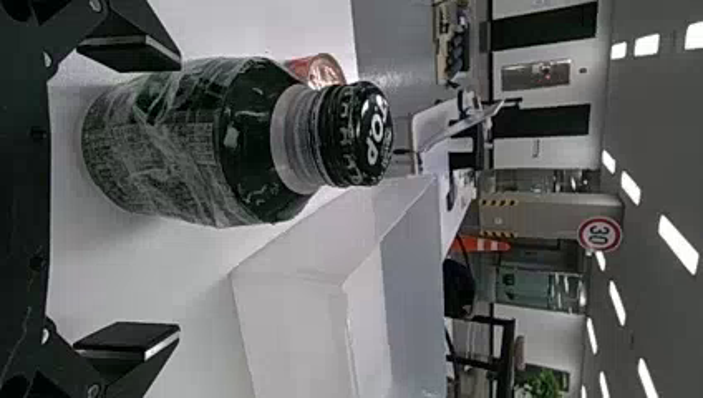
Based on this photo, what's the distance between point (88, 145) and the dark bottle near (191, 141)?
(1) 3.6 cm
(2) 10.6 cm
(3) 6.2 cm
(3)
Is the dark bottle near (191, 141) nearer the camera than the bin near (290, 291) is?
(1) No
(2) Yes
(2)
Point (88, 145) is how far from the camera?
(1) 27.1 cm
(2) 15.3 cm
(2)
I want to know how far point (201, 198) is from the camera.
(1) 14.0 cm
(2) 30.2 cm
(1)
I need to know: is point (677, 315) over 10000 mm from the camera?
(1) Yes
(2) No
(2)
